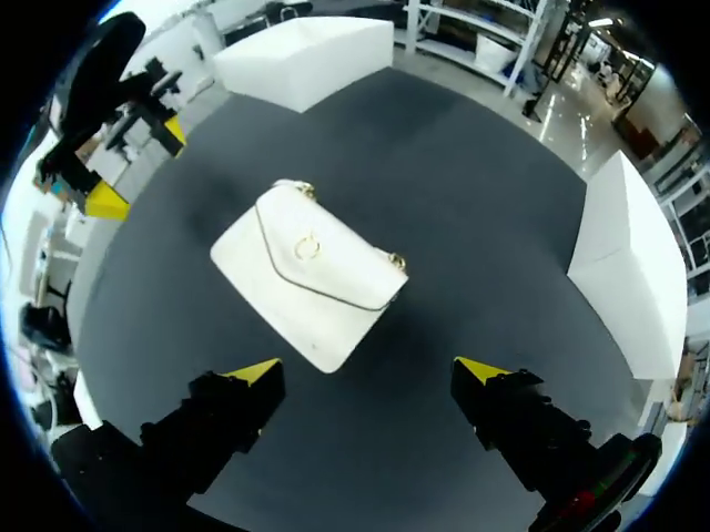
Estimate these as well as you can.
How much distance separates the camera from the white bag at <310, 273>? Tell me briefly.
Close to 0.229 m.

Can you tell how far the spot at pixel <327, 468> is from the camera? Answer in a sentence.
That's 0.224 m.

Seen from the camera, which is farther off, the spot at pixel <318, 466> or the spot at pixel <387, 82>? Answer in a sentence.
The spot at pixel <387, 82> is more distant.

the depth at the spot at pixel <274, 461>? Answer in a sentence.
It's 0.225 m away.

